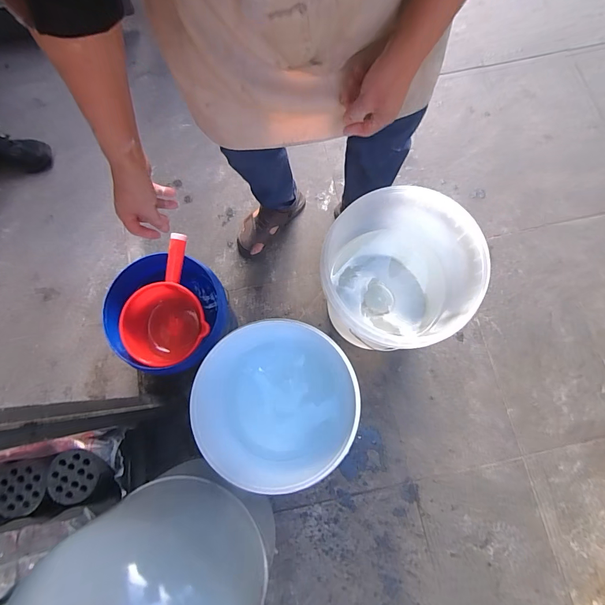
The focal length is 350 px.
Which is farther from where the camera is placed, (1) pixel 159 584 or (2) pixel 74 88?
(1) pixel 159 584

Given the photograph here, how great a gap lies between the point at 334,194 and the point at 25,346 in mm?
993

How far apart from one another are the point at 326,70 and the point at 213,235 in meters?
0.648

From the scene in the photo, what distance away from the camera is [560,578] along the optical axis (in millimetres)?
845

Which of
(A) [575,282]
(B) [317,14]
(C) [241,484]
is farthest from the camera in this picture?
(A) [575,282]

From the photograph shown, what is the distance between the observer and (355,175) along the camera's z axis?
31.57 inches

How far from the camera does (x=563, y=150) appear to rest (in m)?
1.122

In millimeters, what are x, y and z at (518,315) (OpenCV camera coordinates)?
(616, 37, 991)

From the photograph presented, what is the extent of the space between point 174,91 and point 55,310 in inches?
30.39

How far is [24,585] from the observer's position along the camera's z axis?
0.435 m

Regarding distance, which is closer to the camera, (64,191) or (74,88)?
(74,88)

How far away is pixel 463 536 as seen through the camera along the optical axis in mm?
870

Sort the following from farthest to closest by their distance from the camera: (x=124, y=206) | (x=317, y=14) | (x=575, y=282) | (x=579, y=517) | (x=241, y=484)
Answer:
(x=575, y=282) → (x=579, y=517) → (x=241, y=484) → (x=124, y=206) → (x=317, y=14)

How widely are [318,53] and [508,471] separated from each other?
1.024 m

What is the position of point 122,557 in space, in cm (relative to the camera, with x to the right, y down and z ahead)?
(-25.2, 35.6, 48.6)

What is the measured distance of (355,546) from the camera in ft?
2.836

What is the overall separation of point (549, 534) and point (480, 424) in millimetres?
302

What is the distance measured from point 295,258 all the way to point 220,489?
0.638 metres

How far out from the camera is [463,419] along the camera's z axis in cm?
92.6

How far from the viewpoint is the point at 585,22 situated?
3.993 ft

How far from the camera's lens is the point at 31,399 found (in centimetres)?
92.5

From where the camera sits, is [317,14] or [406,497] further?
[406,497]

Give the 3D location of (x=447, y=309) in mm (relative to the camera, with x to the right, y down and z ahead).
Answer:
(335, 17, 802)
